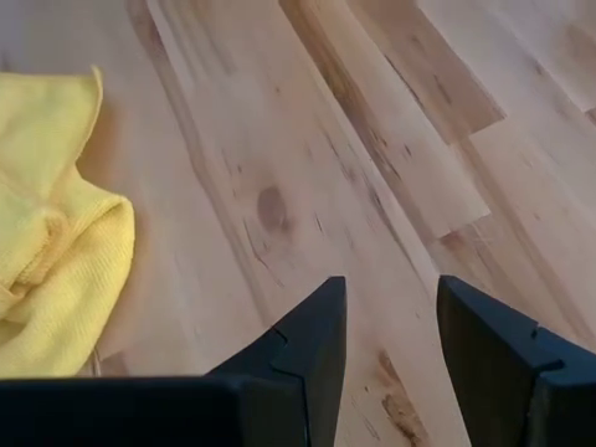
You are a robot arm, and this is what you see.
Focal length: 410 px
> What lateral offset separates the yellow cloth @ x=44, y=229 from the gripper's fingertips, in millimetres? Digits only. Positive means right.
-166
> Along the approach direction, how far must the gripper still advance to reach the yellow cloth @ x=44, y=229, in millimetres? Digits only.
88
